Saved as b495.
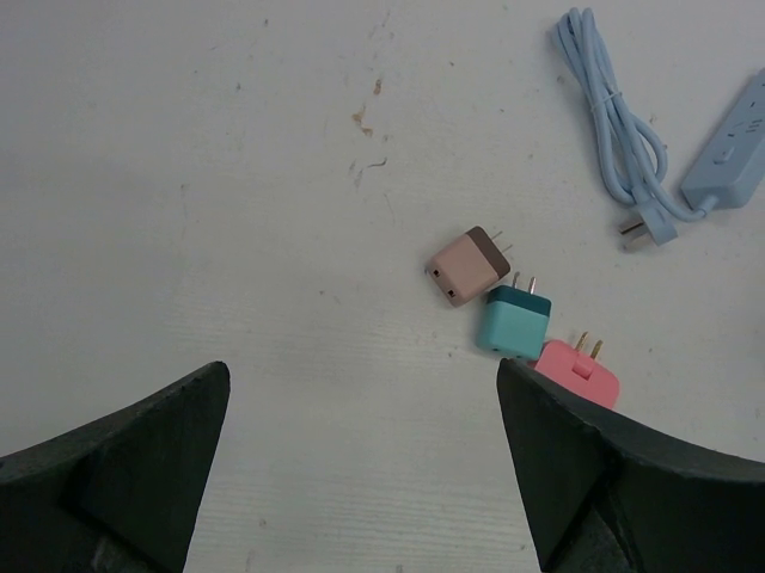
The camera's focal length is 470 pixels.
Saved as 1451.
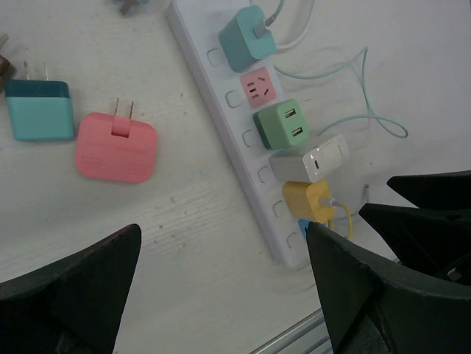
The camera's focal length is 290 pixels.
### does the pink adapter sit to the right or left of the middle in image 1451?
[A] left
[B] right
[A] left

